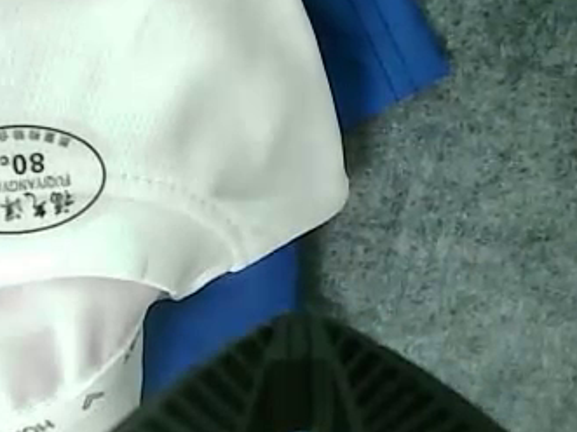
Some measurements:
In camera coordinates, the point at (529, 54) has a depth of 0.216 metres.
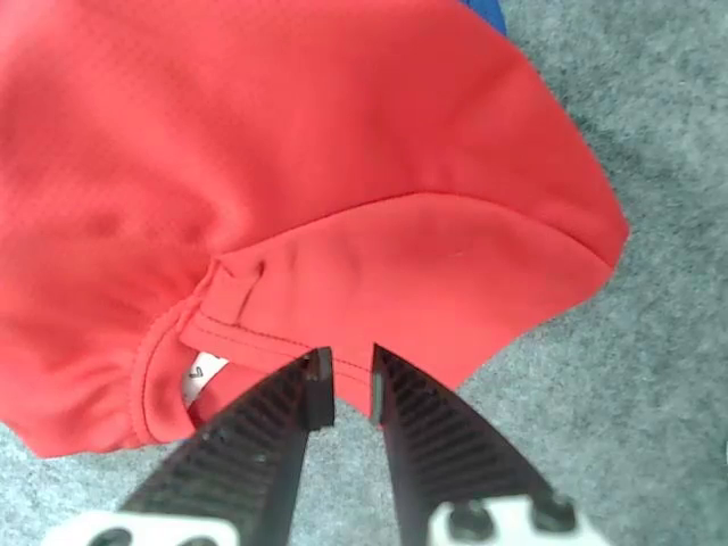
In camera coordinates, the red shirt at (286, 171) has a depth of 0.110 metres.
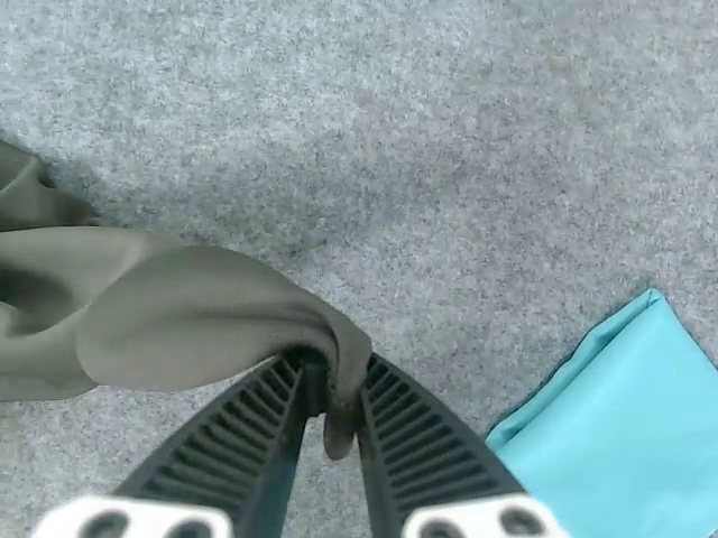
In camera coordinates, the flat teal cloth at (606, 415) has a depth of 0.289 metres.
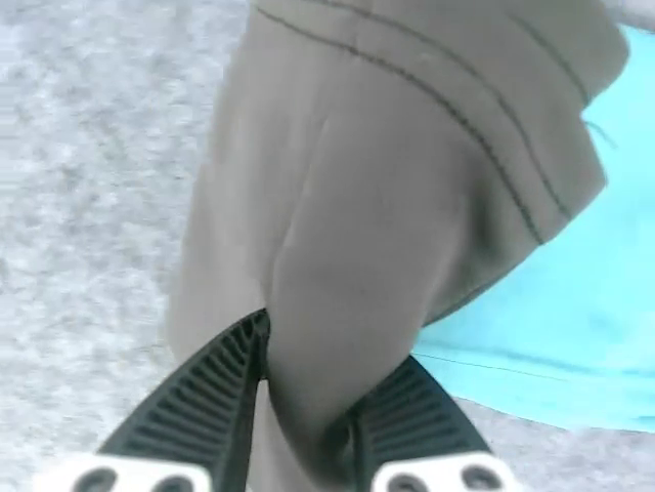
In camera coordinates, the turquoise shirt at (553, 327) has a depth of 0.218 metres.
